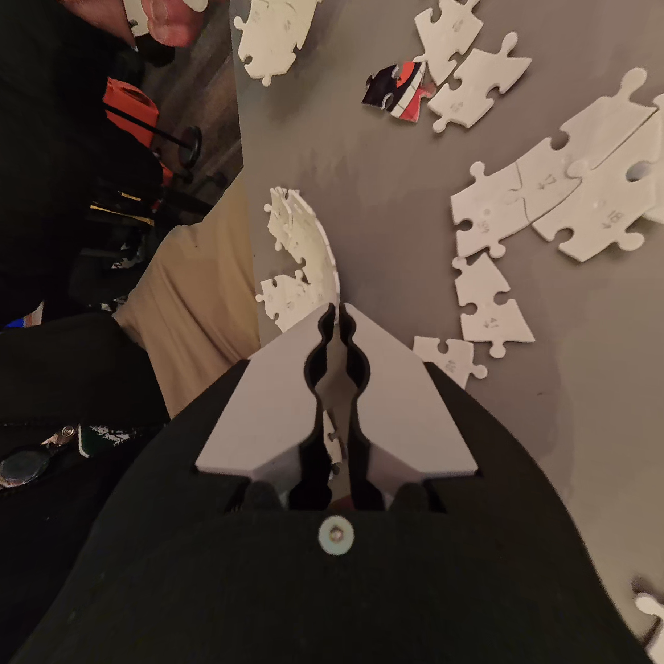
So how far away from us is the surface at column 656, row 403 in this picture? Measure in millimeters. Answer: 93
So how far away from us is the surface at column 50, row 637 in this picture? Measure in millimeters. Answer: 42
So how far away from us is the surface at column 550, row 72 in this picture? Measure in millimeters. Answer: 113
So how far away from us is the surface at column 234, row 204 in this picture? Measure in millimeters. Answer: 319
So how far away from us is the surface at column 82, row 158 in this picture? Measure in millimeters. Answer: 287
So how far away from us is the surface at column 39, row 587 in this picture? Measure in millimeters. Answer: 198
